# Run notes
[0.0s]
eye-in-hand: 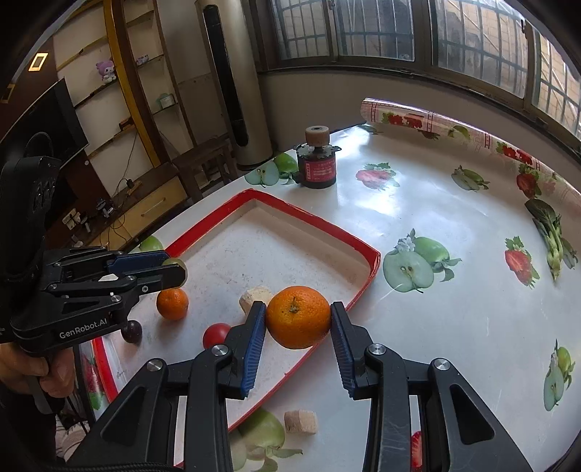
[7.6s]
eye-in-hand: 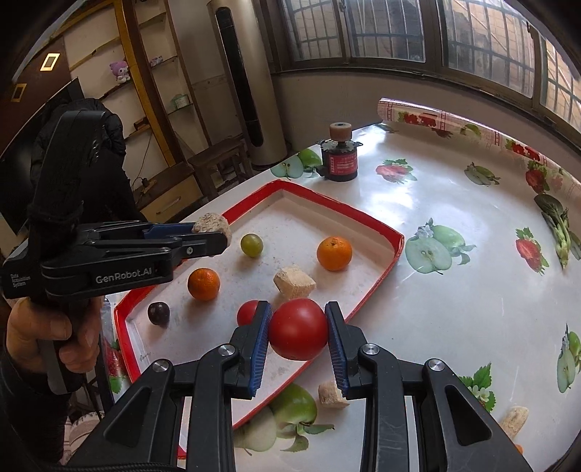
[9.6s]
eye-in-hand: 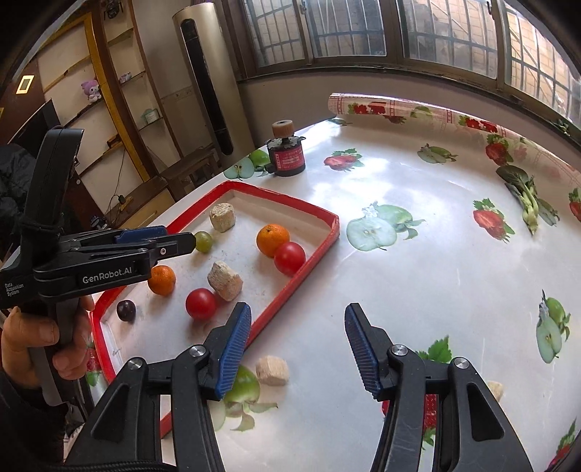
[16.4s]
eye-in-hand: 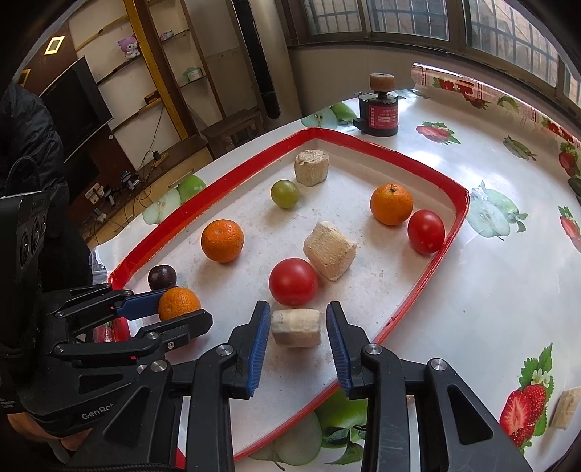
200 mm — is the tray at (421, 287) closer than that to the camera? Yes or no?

Yes

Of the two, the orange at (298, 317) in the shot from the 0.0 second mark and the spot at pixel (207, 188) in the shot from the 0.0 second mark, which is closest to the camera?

orange at (298, 317) in the shot from the 0.0 second mark

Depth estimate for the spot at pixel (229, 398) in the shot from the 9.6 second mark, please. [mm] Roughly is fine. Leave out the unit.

152

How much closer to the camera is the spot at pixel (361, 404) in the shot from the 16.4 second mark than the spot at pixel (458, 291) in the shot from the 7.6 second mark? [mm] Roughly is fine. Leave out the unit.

79

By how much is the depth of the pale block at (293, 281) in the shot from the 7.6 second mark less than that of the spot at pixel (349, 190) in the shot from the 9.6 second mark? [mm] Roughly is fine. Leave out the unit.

110

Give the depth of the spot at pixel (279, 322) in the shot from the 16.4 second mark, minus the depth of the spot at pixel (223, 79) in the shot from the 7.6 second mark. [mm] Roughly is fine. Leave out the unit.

-1338

